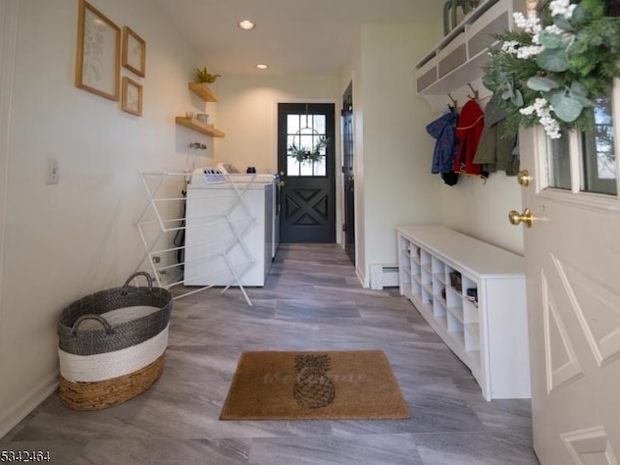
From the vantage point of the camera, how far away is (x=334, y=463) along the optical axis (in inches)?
43.2

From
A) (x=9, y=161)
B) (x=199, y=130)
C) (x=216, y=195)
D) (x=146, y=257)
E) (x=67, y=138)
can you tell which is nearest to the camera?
(x=9, y=161)

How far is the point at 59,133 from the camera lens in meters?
1.58

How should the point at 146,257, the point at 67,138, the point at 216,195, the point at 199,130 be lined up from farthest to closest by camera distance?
the point at 199,130, the point at 216,195, the point at 146,257, the point at 67,138

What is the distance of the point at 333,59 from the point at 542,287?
152 inches

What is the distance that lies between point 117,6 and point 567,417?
3.11 metres

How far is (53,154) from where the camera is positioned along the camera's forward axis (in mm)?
1541

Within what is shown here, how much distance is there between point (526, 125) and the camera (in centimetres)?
87

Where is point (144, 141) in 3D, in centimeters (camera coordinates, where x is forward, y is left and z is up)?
(248, 129, 71)

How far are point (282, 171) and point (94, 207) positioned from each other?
3.17 metres

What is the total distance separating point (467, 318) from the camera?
1687 millimetres

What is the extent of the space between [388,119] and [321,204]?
2141 millimetres

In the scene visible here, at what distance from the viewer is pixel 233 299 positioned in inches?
105

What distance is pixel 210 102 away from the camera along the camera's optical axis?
14.0 feet

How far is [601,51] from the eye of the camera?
0.66 metres

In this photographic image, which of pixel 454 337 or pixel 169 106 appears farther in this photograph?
pixel 169 106

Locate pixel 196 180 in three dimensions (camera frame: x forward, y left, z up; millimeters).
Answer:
(3081, 1102, 501)

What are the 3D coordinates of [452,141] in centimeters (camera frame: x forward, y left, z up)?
(244, -110, 70)

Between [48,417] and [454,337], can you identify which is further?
[454,337]

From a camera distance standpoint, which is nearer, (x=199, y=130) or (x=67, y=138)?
(x=67, y=138)

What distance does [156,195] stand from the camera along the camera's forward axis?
2.71 m

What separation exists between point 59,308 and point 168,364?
60cm

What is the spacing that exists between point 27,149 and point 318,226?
12.5 ft
